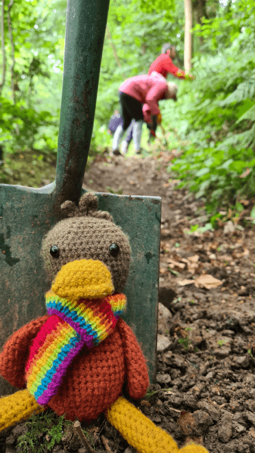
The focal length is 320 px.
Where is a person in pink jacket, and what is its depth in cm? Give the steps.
Position in the image: (141, 105)
Edges: (114, 153), (159, 74)
Size in the image = √((159 - 114)² + (153 - 74)²) = 91 px
Actual size ≈ 122.0 cm
Depth = focal length × actual size / size in the image = 320 × 122.0 / 91 = 429.0 cm
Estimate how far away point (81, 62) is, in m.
1.511
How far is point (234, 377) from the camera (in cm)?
182.4
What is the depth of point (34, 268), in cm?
172.8
